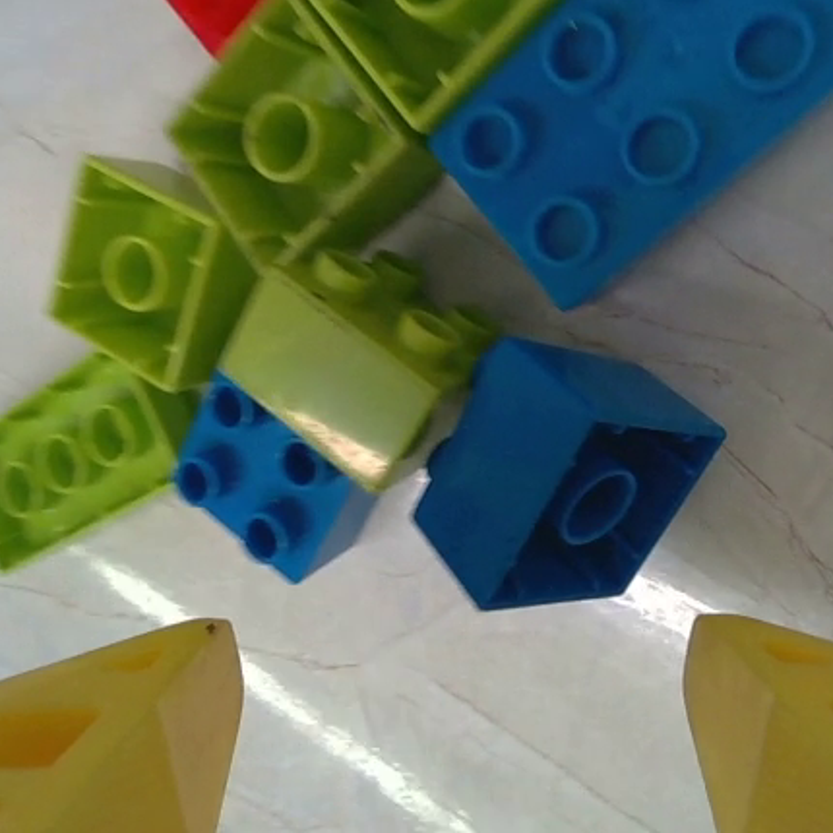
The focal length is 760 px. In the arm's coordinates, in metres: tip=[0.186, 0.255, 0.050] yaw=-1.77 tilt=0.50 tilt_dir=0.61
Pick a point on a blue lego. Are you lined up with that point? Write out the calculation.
Blue lego: at (576, 456)
Spot straight below the gripper: (486, 624)
Offset right in the picture: about 0.012 m
Offset up in the picture: about 0.025 m
Picture right, in the arm's axes = (cos(yaw), sin(yaw)) = (cos(-1.77), sin(-1.77)) = (-0.198, -0.980)
Picture up, in the arm's axes = (-sin(yaw), cos(yaw)) = (0.980, -0.198)
Move = offset right * picture right + offset up * picture up = 0.012 * (-0.198, -0.980) + 0.025 * (0.980, -0.198) = (0.022, -0.017) m
Goal = tip + move = (0.186, 0.255) + (0.022, -0.017) = (0.208, 0.238) m
Distance to move = sqrt(0.022^2 + (-0.017)^2) = 0.028 m
Lined up (within 0.02 m)? 0.028 >= 0.02, so no
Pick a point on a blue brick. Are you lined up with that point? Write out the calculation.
Blue brick: at (291, 508)
Spot straight below the gripper: (486, 624)
Offset right in the picture: about -0.040 m
Offset up in the picture: about 0.008 m
Picture right, in the arm's axes = (cos(yaw), sin(yaw)) = (cos(-1.77), sin(-1.77)) = (-0.198, -0.980)
Picture up, in the arm's axes = (-sin(yaw), cos(yaw)) = (0.980, -0.198)
Move = offset right * picture right + offset up * picture up = -0.040 * (-0.198, -0.980) + 0.008 * (0.980, -0.198) = (0.016, 0.038) m
Goal = tip + move = (0.186, 0.255) + (0.016, 0.038) = (0.202, 0.293) m
Distance to move = sqrt(0.016^2 + 0.038^2) = 0.041 m
Lined up (within 0.02 m)? 0.041 >= 0.02, so no
